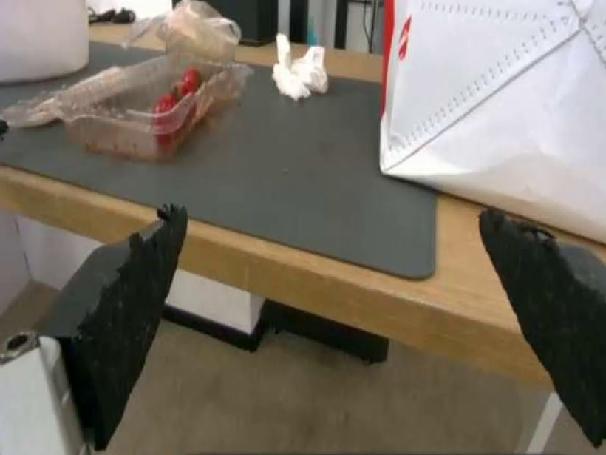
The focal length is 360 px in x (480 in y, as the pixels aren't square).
Query: What depth does the camera see the spot at x=41, y=437 at?
Result: 5.6 cm
Query: What depth does the camera see the spot at x=30, y=35 at?
Result: 40.4 cm
Query: What depth does the camera see the spot at x=159, y=2 at?
Result: 92.8 cm
Query: What depth does the camera see the spot at x=583, y=57 at?
Result: 19.6 cm
Query: What depth does the camera see the spot at x=563, y=49 at?
Result: 20.0 cm
Query: What depth does the camera see the spot at x=145, y=127 at?
Result: 26.2 cm
Query: Estimate how far from the lens the spot at x=357, y=6 is.
Result: 180.7 cm
Query: Please compute the straight-line distance between the spot at x=145, y=127 and the spot at x=563, y=49.
Result: 27.0 cm
